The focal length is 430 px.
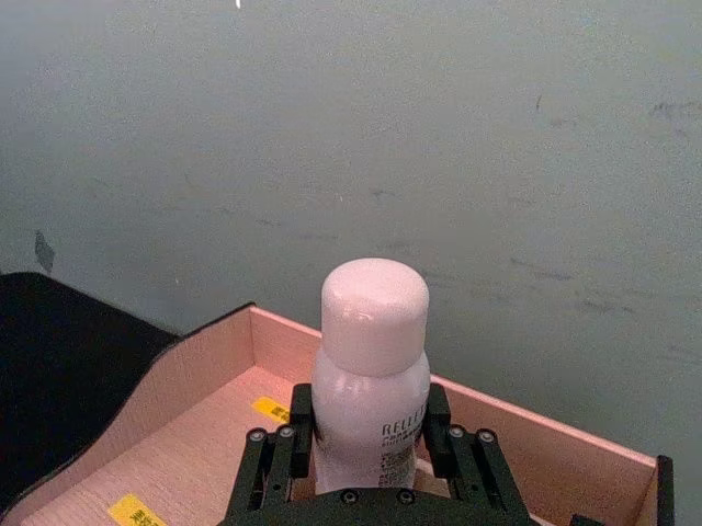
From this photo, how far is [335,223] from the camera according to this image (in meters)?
0.366

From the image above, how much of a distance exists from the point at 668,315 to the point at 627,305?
0.84 inches

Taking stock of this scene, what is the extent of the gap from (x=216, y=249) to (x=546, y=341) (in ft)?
1.079

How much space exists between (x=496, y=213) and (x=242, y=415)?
0.736 feet

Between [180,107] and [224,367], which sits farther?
[180,107]

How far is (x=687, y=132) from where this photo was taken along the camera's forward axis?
0.736ft

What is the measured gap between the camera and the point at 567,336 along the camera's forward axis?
0.964 ft

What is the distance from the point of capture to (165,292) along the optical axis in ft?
1.784

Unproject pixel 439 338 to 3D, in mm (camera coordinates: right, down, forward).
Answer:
(74, 60, 349)

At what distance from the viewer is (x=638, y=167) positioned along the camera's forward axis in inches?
9.46

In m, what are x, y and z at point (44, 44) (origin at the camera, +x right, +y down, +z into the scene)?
(-0.355, -0.257, 0.501)

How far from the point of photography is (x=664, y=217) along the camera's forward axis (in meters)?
0.242

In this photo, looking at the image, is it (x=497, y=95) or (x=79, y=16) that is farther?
(x=79, y=16)

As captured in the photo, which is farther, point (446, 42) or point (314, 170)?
point (314, 170)

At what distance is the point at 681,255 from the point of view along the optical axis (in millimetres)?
244

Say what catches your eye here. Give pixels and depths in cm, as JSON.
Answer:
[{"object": "bottle", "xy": [371, 362], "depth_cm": 12.7}]

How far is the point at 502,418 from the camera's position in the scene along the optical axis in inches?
9.24

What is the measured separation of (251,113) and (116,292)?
384 mm
